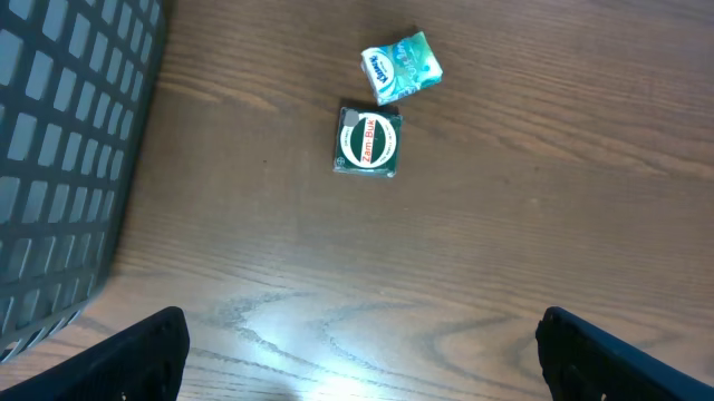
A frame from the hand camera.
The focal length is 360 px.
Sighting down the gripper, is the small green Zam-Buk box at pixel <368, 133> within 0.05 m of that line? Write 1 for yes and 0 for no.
1
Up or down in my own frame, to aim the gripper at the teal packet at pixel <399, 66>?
up
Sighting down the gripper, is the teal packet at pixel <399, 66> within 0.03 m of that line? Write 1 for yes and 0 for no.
0
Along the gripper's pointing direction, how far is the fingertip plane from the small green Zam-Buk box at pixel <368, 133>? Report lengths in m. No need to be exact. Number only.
0.29
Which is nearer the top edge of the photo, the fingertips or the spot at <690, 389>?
the fingertips
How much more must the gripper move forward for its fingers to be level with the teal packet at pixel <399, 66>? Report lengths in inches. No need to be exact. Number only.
12
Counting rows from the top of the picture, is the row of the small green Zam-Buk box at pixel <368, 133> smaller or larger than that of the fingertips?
smaller
